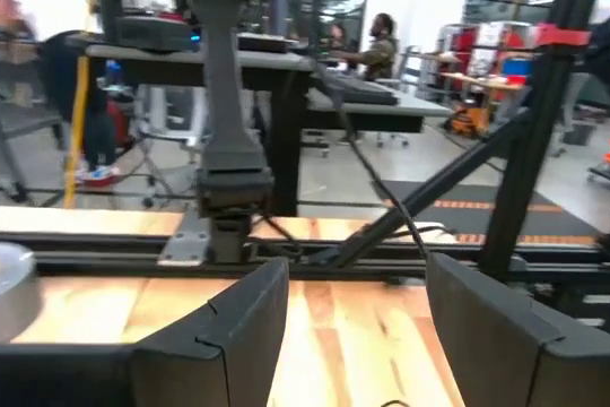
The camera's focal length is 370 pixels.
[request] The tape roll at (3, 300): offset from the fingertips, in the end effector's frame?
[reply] left by 309 mm / down by 138 mm / forward by 185 mm
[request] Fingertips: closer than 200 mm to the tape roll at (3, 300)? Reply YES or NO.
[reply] NO
